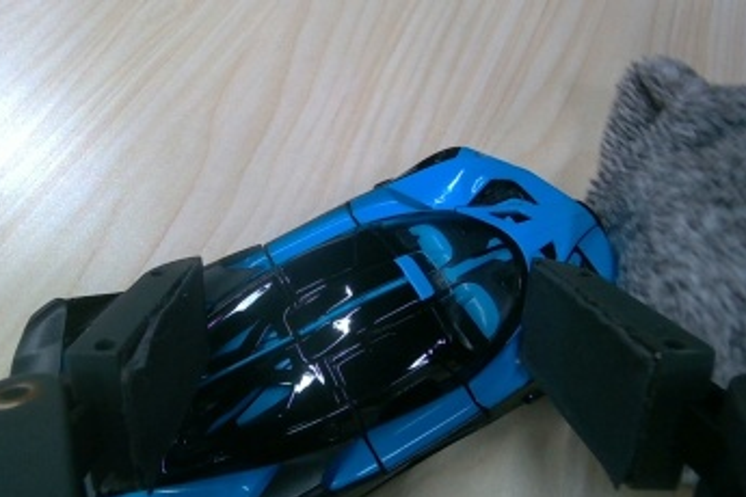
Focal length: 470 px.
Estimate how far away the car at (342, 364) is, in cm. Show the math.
Real size ≈ 5.8 cm
Edge pixels: (280, 239), (396, 471)
Size in pixels = √((396 - 280)² + (471 - 239)²) = 259 px
Distance from the camera = focal length · real size / size in pixels = 470 · 5.8 / 259 = 10.5 cm
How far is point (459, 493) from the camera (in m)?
0.116
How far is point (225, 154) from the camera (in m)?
0.169
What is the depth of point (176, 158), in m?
0.168
